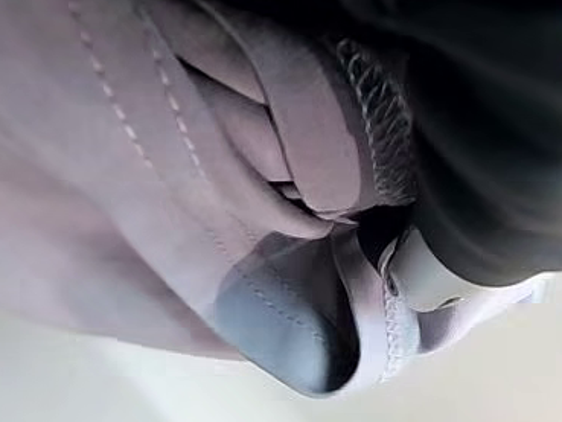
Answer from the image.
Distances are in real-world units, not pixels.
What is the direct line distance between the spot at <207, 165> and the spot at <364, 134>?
29 mm

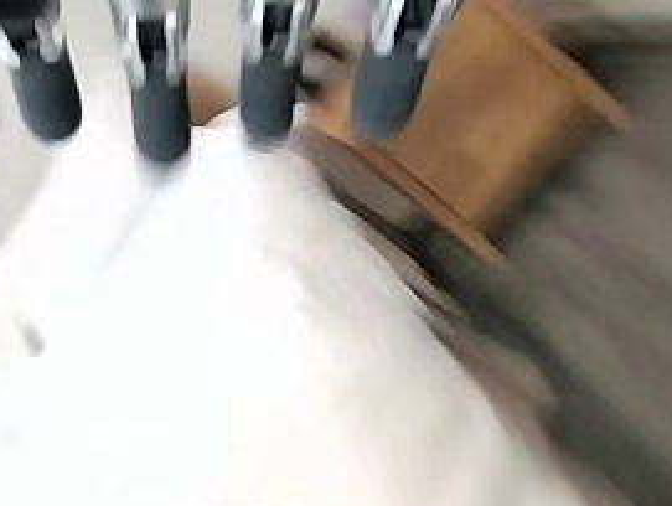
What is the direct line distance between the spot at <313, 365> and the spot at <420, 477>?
153 mm

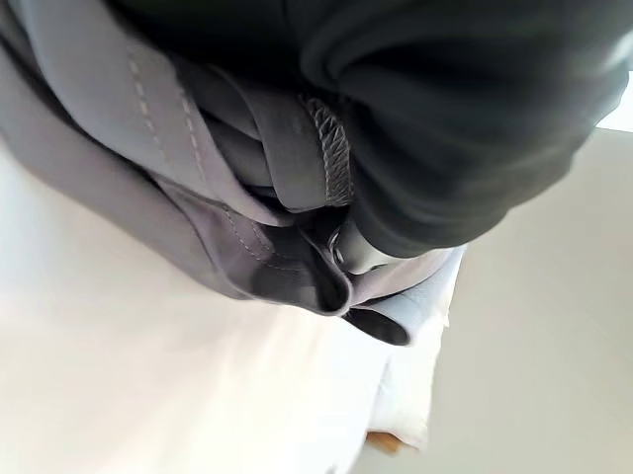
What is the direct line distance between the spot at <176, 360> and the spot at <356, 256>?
96 mm

